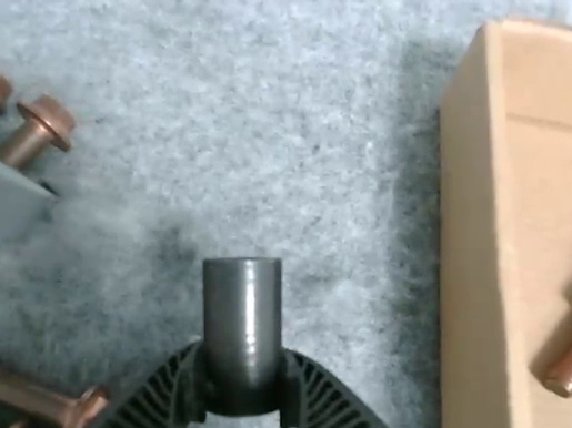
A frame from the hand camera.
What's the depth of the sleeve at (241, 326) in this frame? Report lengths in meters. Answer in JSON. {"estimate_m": 0.116}
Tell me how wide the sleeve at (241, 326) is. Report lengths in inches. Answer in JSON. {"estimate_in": 0.7}
